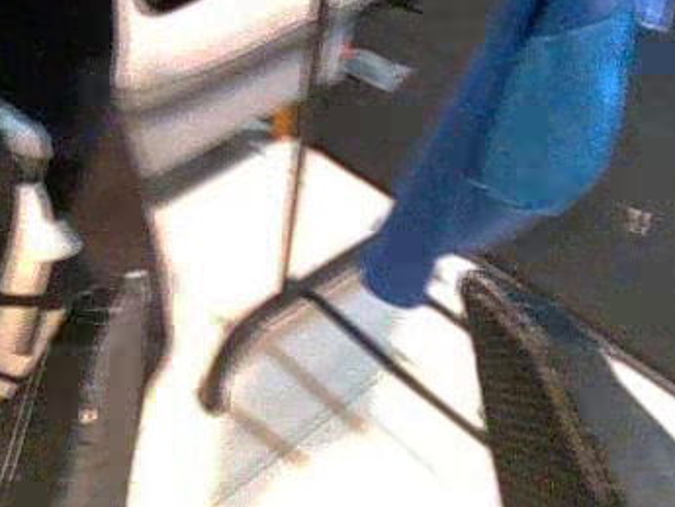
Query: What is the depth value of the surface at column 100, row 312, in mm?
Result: 93
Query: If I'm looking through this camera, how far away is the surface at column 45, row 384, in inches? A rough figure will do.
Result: 3
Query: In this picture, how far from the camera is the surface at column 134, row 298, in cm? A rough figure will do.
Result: 10
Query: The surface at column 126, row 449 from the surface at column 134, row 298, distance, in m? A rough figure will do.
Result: 0.02
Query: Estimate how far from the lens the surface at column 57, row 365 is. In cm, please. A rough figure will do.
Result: 8
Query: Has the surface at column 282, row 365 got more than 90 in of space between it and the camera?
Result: no
